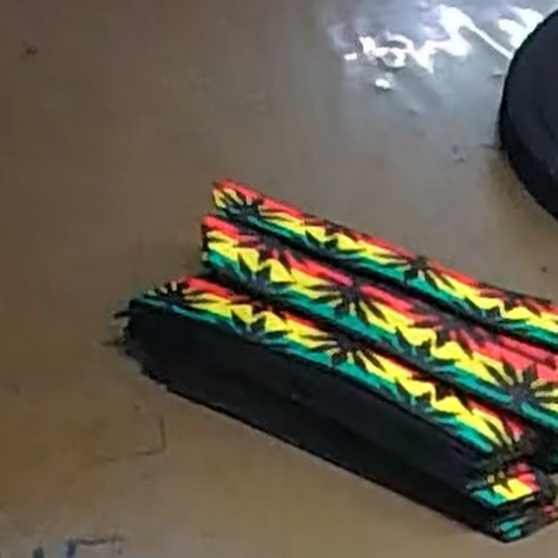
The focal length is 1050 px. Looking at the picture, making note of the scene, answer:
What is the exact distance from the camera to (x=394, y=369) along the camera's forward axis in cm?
42.2

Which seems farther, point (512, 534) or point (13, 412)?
point (13, 412)

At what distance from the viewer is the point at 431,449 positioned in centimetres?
41.7

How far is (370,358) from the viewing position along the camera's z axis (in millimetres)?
426

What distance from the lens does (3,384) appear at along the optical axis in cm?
49.2

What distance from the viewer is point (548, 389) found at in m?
0.41

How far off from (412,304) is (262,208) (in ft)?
0.29

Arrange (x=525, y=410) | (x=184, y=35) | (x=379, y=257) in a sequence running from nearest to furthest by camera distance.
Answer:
1. (x=525, y=410)
2. (x=379, y=257)
3. (x=184, y=35)

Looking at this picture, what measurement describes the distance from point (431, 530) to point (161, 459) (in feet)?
0.39

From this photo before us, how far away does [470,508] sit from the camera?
1.418 feet

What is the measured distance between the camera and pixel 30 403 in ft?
1.59

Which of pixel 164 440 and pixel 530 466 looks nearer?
pixel 530 466

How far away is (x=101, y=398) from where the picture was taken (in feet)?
1.58

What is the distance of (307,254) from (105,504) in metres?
0.14

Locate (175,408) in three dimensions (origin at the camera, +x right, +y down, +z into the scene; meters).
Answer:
(-0.047, 0.059, 0.480)

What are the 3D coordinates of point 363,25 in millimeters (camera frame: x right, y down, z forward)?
(59, -176, 732)

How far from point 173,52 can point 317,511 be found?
1.474ft

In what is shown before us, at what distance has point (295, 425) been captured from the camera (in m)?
0.46

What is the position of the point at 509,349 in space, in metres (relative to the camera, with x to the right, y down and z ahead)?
(0.092, 0.028, 0.419)

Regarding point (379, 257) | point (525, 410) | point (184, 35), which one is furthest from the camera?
point (184, 35)

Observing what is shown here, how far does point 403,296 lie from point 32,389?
17.8 cm

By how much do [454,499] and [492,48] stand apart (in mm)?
364

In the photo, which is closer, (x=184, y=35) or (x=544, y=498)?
(x=544, y=498)
